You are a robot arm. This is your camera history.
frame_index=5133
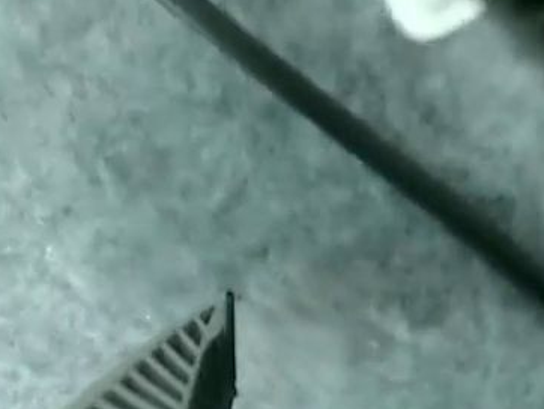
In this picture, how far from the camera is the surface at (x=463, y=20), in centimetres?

It's roughly 9.5 cm from the lens.

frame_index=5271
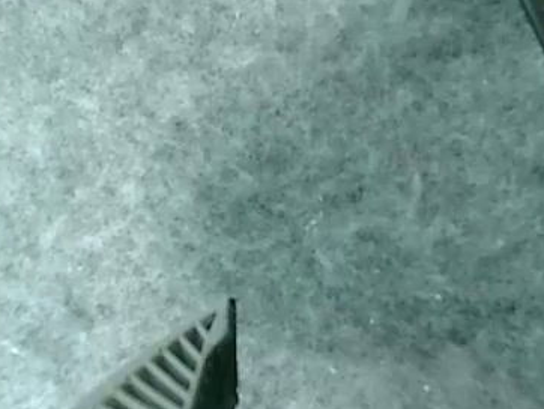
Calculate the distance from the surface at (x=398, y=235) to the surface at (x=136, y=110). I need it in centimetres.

Best guess: 4.8 cm.

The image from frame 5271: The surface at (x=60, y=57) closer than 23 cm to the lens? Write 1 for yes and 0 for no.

1

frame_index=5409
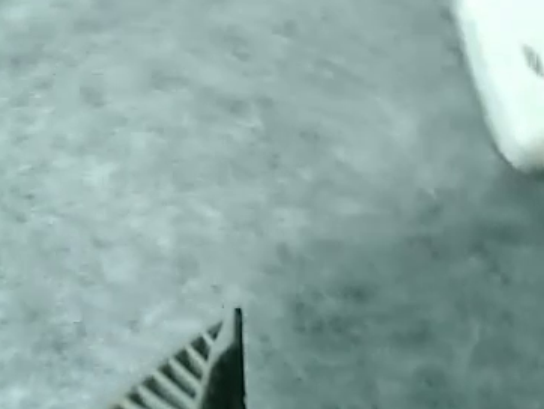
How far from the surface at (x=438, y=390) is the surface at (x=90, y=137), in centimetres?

Around 8.5 cm, point to point.

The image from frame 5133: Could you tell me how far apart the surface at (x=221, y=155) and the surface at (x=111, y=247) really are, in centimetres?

Just about 2.4 cm.

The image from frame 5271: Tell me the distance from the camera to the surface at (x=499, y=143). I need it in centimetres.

The surface at (x=499, y=143) sits about 10.7 cm away.

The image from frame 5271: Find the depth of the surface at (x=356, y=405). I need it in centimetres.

Depth: 11.6 cm.

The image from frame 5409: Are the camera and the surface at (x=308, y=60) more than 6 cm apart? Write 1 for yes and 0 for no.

1

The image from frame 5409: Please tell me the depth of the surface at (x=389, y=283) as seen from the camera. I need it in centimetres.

Roughly 13.3 cm from the viewpoint.

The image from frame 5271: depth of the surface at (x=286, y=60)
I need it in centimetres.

Somewhere near 10.8 cm.

